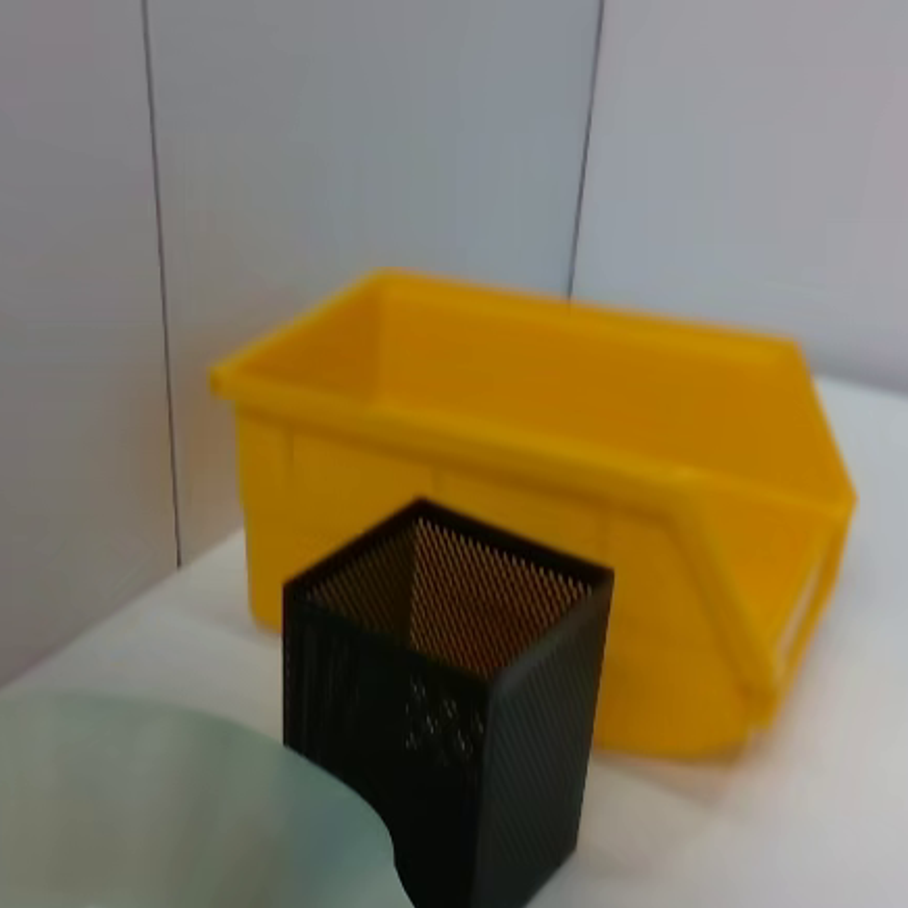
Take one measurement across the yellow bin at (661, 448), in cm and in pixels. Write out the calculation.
Physical span ≈ 24.1 cm
Edges: (239, 465), (836, 568)
Span in pixels = √((836 − 239)² + (568 − 465)²) = 606 px
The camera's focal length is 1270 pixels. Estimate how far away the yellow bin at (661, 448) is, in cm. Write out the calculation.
Distance from the camera = focal length × physical span / span in pixels = 1270 × 24.1 / 606 = 50.5 cm
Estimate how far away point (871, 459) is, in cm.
68.7
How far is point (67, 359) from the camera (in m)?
0.488
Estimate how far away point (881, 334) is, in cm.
76.5
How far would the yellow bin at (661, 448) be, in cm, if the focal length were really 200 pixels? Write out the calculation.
Distance from the camera = focal length × physical span / span in pixels = 200 × 24.1 / 606 = 8.0 cm
